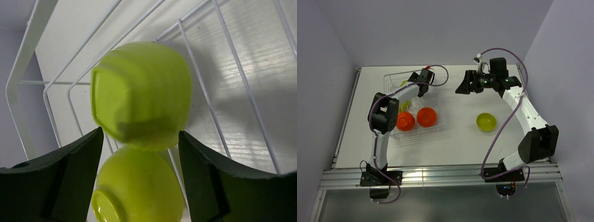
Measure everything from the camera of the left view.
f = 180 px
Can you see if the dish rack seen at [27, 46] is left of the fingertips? Yes.
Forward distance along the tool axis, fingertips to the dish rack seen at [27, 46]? 3.2cm.
